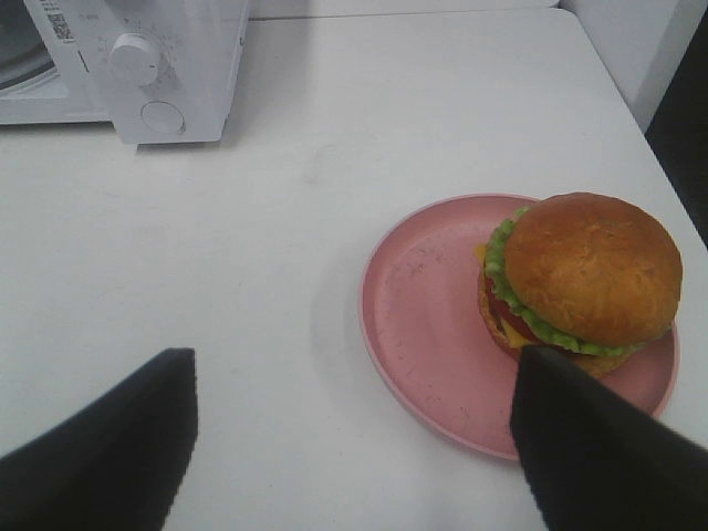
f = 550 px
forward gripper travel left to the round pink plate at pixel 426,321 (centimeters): 24
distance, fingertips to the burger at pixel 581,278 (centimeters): 20
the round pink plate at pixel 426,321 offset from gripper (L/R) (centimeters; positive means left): -6
